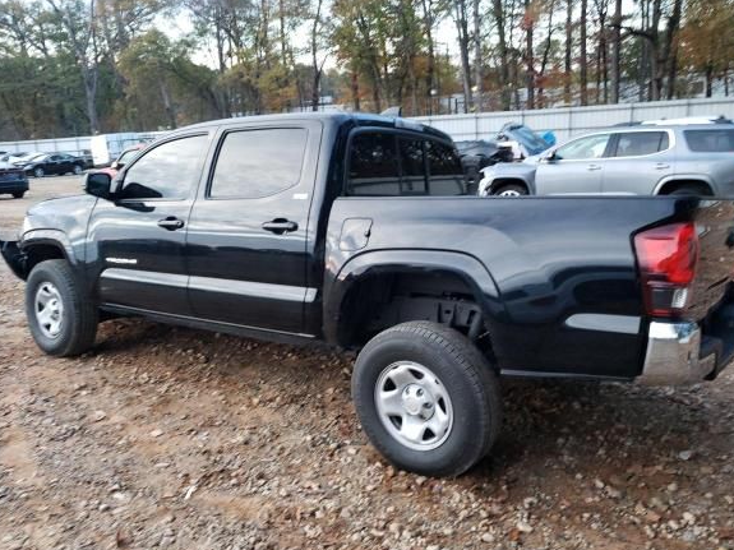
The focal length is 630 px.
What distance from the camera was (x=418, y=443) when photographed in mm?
3123

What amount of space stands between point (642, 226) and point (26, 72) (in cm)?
6903

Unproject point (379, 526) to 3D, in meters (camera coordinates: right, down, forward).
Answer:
(0.06, 1.13, 2.83)

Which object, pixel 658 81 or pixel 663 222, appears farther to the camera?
pixel 658 81

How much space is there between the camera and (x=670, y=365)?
2.60 m

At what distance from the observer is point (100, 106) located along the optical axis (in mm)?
66420

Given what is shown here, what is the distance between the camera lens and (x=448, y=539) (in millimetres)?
2709

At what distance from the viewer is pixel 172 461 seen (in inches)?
136

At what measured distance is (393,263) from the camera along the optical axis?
315 cm

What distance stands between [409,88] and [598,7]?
44.7ft

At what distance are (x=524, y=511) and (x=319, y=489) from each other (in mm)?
989

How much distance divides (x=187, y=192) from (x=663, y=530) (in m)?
3.31

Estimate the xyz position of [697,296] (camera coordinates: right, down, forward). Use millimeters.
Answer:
(1430, 94, 2713)

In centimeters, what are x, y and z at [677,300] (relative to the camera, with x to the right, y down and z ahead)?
(125, 10, 254)

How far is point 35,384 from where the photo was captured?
4.56 m

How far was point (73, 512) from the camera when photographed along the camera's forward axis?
9.90 feet

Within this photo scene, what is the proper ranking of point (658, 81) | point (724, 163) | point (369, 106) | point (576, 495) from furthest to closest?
point (369, 106)
point (658, 81)
point (724, 163)
point (576, 495)

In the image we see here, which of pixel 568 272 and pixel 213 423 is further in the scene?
pixel 213 423

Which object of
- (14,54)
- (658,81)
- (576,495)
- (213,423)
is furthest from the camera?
(14,54)

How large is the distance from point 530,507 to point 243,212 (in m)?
2.26

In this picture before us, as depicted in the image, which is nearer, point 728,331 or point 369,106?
point 728,331

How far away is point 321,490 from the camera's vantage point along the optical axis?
313 cm

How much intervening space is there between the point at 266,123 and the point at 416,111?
37.5 meters
